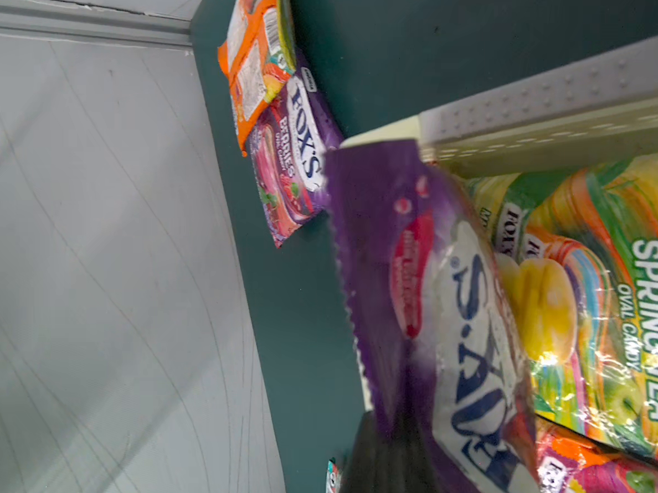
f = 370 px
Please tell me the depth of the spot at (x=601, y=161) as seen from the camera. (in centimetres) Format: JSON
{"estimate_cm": 14.1}

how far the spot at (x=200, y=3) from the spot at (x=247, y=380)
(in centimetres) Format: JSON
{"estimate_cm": 52.1}

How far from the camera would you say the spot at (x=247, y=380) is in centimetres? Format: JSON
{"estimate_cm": 61.7}

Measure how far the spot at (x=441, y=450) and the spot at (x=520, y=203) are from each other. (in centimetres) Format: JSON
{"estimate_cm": 13.1}

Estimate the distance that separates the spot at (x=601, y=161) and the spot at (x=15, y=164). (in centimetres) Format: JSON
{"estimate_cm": 59.5}

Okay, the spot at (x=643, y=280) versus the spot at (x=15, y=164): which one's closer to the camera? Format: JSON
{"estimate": "spot at (x=643, y=280)"}

